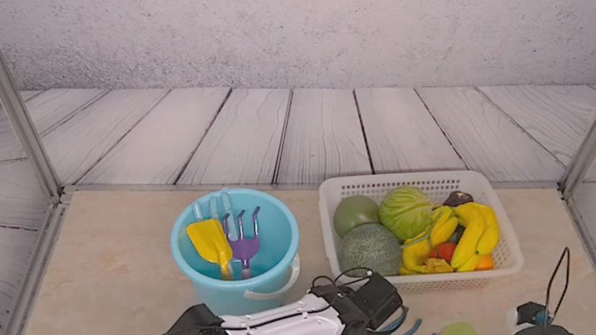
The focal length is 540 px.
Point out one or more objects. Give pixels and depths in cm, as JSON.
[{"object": "green cabbage", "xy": [407, 211], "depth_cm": 100.7}, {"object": "smooth green melon", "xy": [355, 209], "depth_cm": 109.2}, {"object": "yellow banana bunch", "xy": [480, 236], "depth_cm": 98.8}, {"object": "yellow bell pepper", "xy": [415, 253], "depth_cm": 104.7}]
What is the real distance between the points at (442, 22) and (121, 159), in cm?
72.1
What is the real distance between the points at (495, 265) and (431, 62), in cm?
40.2
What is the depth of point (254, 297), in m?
0.85
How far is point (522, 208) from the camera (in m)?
1.21
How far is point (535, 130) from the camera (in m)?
1.16
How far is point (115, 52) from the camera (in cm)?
102.4
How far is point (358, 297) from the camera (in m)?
0.78
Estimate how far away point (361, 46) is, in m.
1.01
